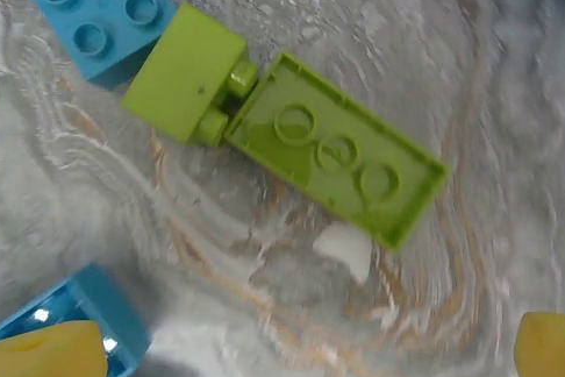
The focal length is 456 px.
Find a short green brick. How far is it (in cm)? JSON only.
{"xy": [182, 72], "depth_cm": 11.5}
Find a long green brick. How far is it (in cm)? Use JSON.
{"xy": [333, 148], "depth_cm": 13.9}
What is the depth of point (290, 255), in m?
0.150
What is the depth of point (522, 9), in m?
0.156
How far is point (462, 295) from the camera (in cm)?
15.6
